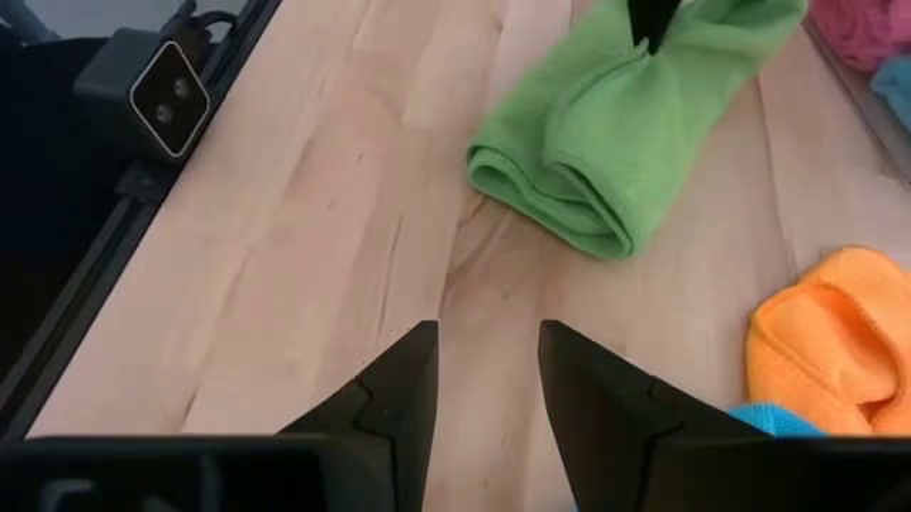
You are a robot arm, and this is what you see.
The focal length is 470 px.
Which one is closer to the fingertips here, the cloth at (x=830, y=329) or the bright green microfiber towel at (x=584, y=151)? Reply in plain English.
The jaws are nearer to one of the cloth at (x=830, y=329) and the bright green microfiber towel, namely the bright green microfiber towel.

